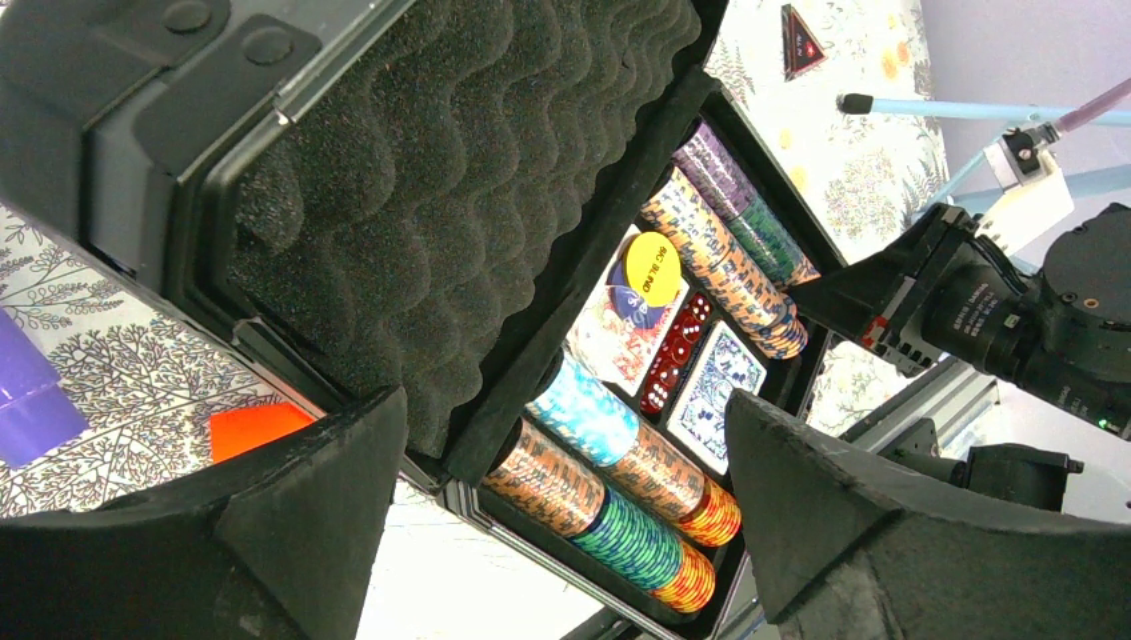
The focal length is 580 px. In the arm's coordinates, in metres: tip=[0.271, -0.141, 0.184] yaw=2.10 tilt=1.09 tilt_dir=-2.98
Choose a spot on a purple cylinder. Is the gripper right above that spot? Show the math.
Purple cylinder: at (40, 419)
Spot straight below the gripper: (428, 392)
Error right in the image ~ -0.121 m
Error up in the image ~ -0.010 m
Image right, in the arm's axes = (cos(yaw), sin(yaw)) = (cos(2.10), sin(2.10)) = (-0.505, 0.863)
Image up, in the arm's axes = (-sin(yaw), cos(yaw)) = (-0.863, -0.505)
Move = error right * image right + error up * image up = -0.121 * (-0.505, 0.863) + (-0.010) * (-0.863, -0.505) = (0.070, -0.099) m
New position = tip + move = (0.271, -0.141) + (0.070, -0.099) = (0.341, -0.240) m
Distance to move = sqrt(0.070**2 + (-0.099)**2) = 0.121 m
Lined up (within 0.02 m)? 0.121 >= 0.02, so no
